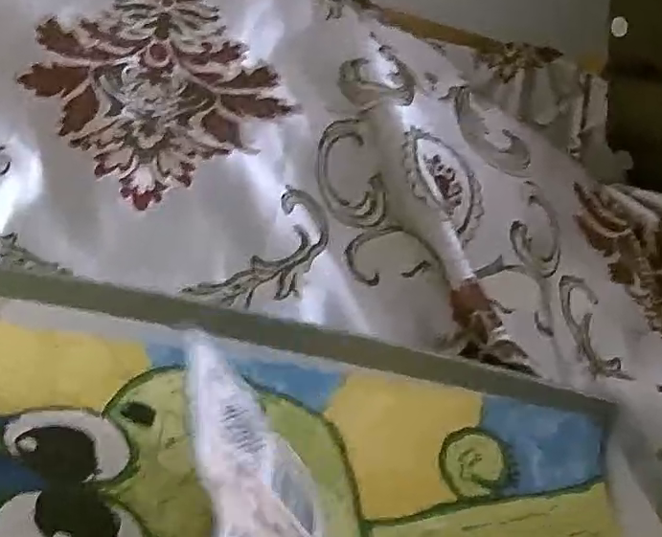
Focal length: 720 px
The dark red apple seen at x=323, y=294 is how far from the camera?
I can't tell, because I don't see any dark red apple.
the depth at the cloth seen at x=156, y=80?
about 41.8cm
